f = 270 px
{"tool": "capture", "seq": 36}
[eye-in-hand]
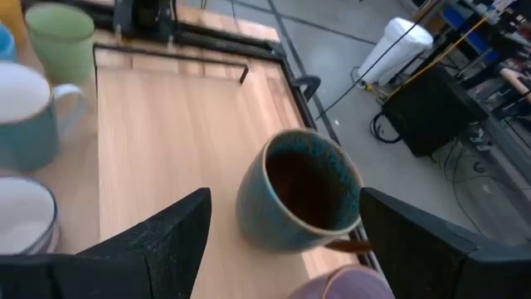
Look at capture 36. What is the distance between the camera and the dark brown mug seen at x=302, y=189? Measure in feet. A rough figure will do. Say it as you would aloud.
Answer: One foot
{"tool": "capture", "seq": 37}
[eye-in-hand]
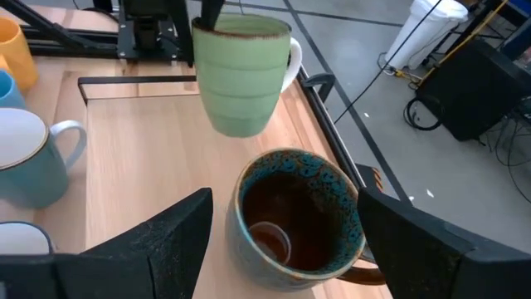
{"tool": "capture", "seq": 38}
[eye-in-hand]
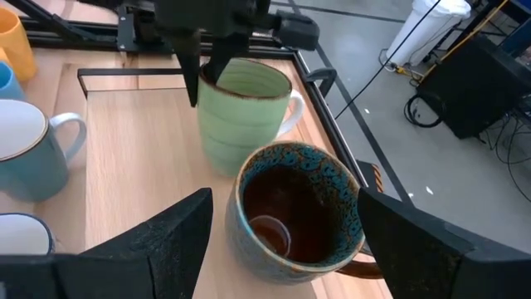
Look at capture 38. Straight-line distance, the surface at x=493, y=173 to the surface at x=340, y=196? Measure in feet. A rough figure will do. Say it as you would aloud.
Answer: Eight feet
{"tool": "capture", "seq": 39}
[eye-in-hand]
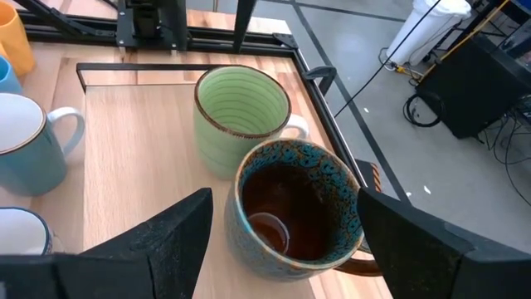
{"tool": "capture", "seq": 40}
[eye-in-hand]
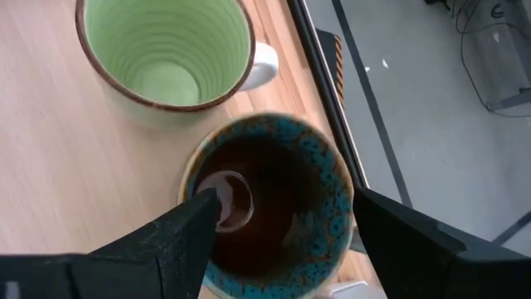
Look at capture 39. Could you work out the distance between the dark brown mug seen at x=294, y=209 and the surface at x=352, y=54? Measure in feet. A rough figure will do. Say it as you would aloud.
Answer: Eight feet
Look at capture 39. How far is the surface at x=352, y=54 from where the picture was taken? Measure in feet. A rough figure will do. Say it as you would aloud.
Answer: Eight feet
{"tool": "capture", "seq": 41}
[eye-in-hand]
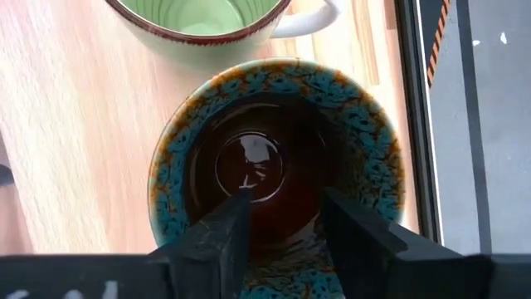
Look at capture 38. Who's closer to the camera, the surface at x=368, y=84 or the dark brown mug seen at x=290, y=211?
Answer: The dark brown mug seen at x=290, y=211
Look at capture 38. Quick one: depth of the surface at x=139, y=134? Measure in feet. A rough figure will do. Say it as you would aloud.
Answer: One foot
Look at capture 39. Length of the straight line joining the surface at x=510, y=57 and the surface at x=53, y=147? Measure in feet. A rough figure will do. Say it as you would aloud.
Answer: Nine feet
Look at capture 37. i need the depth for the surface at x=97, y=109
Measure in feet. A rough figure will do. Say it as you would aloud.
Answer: One foot
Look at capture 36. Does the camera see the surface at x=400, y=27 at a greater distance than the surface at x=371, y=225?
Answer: Yes
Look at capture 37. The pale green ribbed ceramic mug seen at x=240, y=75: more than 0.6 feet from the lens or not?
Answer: Yes
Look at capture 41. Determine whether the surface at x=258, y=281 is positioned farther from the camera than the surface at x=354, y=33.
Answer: No
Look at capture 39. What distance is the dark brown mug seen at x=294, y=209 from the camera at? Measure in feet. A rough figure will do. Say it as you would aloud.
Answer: One foot
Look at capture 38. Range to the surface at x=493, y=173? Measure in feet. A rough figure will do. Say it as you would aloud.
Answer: Seven feet
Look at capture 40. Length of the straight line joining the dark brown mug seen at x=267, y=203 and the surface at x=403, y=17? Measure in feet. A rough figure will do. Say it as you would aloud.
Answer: Seven feet
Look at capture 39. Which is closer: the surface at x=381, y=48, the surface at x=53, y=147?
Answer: The surface at x=53, y=147
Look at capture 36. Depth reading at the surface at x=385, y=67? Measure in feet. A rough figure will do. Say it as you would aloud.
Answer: Nine feet
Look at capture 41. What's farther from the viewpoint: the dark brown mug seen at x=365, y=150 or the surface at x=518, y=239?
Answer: The surface at x=518, y=239
